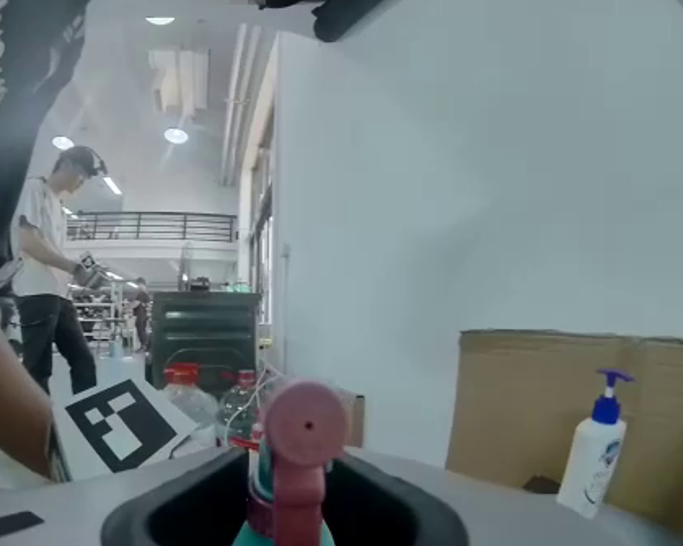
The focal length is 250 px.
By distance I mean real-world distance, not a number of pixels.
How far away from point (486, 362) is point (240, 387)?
2.623ft

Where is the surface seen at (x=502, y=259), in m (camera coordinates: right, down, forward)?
(0.298, -0.032, 0.440)

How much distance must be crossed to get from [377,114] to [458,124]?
1.286 ft

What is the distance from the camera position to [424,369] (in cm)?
57.0

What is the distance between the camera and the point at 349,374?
2.869ft

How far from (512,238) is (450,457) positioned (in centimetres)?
44.1

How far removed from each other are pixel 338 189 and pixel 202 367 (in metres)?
0.980

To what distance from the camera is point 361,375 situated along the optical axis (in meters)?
0.810

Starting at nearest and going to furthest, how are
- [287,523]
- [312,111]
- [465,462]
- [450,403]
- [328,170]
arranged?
[287,523], [465,462], [450,403], [328,170], [312,111]

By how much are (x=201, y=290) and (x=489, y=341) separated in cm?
105.1

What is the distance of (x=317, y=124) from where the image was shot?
140.3 cm

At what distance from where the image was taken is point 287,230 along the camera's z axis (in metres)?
1.849

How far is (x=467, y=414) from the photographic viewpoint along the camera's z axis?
0.424 m

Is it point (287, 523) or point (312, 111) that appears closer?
point (287, 523)

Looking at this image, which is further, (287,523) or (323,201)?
(323,201)

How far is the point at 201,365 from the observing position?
90.0cm

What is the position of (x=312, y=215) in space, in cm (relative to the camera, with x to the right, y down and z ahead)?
(-15.5, -31.8, 137.7)

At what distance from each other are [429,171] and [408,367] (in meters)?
0.498

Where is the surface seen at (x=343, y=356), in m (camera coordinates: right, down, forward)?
(0.013, 0.322, 0.937)

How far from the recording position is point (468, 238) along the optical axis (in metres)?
0.514

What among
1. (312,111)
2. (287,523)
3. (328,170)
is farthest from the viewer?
(312,111)

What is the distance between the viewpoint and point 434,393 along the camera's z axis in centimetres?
52.6

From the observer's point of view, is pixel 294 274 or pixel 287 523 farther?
pixel 294 274
